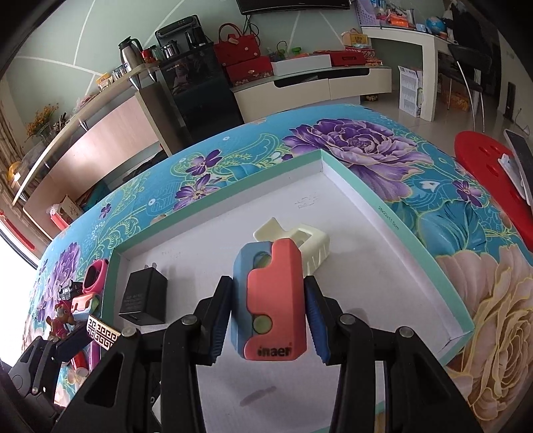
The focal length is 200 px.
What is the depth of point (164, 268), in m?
0.20
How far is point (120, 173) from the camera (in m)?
1.39
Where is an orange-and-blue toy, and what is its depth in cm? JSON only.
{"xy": [269, 299], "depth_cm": 9.8}
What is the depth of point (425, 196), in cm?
16.7
